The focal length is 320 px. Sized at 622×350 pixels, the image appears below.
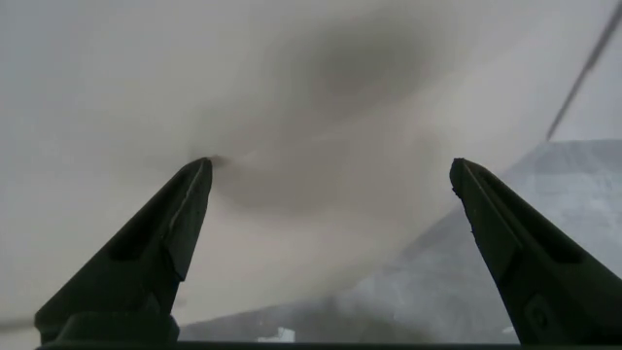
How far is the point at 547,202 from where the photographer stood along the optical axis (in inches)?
21.03

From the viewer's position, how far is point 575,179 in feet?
1.711

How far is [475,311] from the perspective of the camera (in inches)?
21.72

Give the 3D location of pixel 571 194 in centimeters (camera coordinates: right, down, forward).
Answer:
(43.5, 3.4, 52.0)

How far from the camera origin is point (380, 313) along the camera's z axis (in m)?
0.633

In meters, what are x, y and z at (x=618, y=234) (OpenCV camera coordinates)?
(0.474, 0.093, 0.482)

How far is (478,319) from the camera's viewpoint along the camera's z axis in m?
0.547

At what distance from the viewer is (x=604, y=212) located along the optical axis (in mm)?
496

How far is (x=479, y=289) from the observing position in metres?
0.556

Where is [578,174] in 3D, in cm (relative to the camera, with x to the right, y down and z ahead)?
(44.7, 0.0, 52.2)

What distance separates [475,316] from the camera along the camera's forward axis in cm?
55.0

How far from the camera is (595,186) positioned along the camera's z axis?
0.508 metres
